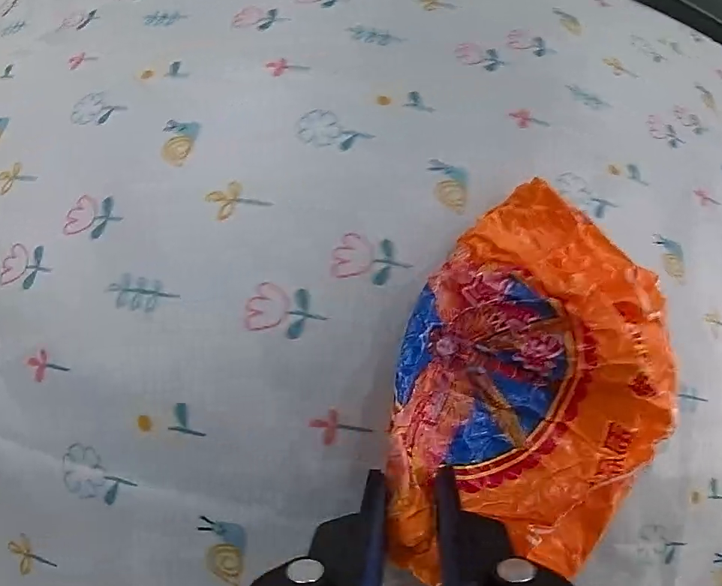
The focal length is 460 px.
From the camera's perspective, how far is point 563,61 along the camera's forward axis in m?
0.19

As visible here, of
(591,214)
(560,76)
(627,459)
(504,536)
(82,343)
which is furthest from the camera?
(560,76)

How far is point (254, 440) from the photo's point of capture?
0.414 ft

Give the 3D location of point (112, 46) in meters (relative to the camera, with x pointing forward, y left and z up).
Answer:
(0.167, 0.114, 0.116)

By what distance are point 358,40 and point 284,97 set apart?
4.5cm

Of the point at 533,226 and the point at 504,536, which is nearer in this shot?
the point at 504,536

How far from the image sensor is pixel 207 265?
0.462ft

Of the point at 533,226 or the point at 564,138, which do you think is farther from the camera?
the point at 564,138

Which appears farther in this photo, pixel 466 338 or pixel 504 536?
pixel 466 338

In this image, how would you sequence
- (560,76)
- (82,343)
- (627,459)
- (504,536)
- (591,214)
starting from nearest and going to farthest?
(504,536) < (627,459) < (82,343) < (591,214) < (560,76)

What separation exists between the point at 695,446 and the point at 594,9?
24.2 cm

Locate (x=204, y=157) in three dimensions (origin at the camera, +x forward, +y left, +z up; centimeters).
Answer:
(15.3, 5.5, 4.9)

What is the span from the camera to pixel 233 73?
6.52 inches

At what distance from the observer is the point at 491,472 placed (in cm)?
11.0

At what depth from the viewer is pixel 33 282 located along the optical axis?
0.435 ft

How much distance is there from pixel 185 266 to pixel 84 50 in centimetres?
13.4

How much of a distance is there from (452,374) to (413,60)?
0.436 ft

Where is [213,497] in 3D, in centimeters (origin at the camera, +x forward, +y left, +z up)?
(12.0, 4.4, -5.7)

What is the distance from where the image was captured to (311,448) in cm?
12.7

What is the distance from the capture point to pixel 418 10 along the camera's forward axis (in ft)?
0.62

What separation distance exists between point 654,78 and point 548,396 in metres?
0.20

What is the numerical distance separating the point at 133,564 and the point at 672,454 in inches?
7.51

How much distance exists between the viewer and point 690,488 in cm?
13.3
